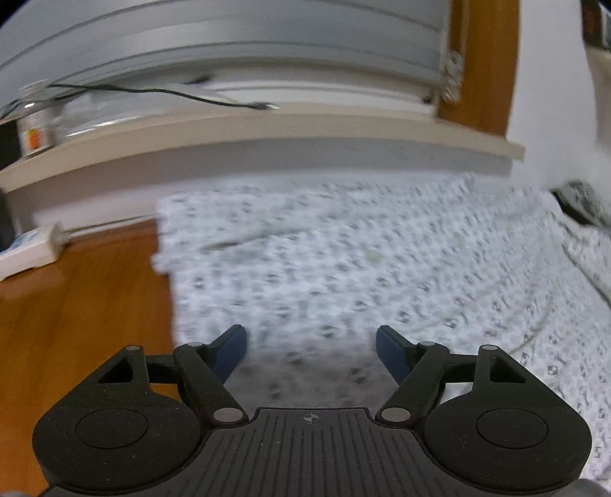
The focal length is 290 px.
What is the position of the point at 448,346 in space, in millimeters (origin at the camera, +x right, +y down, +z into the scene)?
(89, 55, 165)

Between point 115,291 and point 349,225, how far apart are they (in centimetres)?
21.8

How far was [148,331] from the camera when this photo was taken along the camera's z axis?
0.169m

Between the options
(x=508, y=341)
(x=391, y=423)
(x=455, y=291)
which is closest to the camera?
(x=391, y=423)

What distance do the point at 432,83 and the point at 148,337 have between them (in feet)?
1.669

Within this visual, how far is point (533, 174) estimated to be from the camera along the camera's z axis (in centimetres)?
45.8

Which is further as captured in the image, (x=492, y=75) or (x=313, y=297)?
(x=492, y=75)

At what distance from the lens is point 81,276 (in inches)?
8.08

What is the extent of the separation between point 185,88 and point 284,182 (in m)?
0.177

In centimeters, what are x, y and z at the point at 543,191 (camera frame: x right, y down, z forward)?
(55.2, -16.7, 49.7)

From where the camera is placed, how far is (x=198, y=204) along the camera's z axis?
0.254 meters

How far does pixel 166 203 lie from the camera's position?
247 millimetres

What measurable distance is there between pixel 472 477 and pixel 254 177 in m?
0.334

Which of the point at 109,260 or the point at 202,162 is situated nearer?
the point at 109,260

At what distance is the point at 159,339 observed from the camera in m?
0.165

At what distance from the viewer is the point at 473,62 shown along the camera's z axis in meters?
0.311

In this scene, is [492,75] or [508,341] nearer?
[508,341]

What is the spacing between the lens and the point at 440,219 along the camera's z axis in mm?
292

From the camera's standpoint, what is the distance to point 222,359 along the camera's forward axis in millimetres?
103

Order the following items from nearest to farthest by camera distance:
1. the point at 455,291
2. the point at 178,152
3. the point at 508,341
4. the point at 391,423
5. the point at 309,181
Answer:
the point at 391,423, the point at 508,341, the point at 455,291, the point at 178,152, the point at 309,181

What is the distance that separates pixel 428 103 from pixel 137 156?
456 mm

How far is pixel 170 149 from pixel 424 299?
0.962 ft

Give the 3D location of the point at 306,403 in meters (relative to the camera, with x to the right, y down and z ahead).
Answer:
(-0.002, 0.072, 0.133)
